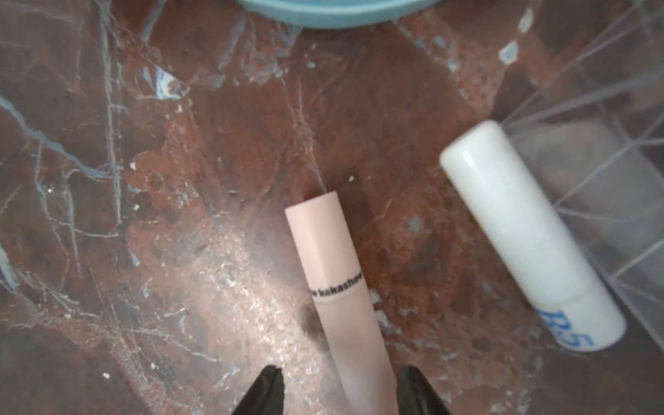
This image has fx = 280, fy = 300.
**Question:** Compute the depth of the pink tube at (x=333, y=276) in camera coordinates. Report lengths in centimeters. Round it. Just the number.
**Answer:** 9

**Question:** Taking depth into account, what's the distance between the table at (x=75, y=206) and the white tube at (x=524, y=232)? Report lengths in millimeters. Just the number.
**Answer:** 169

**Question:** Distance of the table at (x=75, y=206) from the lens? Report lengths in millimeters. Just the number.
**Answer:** 123

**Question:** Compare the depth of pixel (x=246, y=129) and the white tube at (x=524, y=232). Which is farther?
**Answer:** pixel (x=246, y=129)

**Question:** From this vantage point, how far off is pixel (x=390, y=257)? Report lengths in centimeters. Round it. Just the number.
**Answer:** 10

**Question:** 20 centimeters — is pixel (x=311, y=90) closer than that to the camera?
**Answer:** yes

